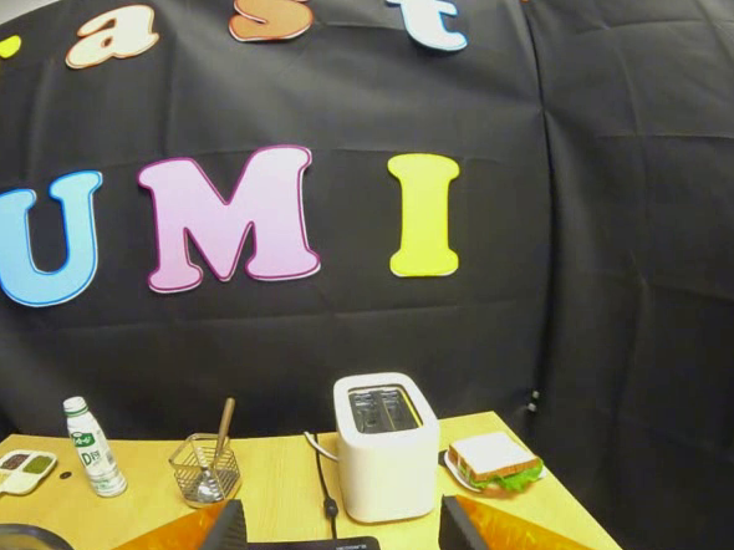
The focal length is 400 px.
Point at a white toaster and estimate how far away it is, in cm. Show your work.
Position in the image: (387, 449)
Edges: (336, 447), (438, 447)
Span in the image = 438 - 336 = 102 px
Actual span ≈ 12.7 cm
Depth = focal length * actual span / span in the image = 400 * 12.7 / 102 = 49.8 cm
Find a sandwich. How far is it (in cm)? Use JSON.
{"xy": [493, 458], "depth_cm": 54.5}
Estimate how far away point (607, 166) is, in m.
0.745
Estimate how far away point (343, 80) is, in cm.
80.8
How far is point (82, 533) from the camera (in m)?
0.446
